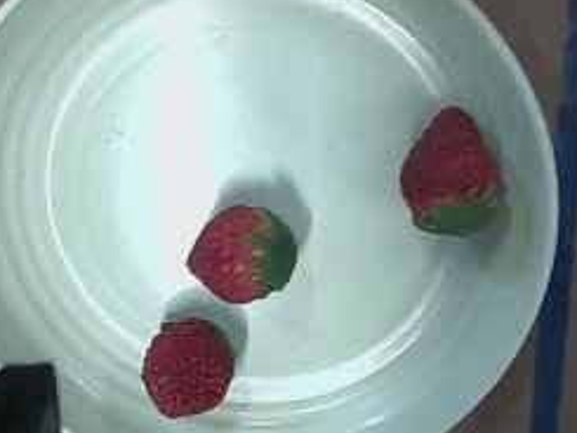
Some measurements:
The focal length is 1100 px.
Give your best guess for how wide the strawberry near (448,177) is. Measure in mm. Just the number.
29
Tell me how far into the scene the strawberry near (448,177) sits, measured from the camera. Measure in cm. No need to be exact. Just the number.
33
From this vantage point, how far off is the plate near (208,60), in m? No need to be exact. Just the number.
0.35
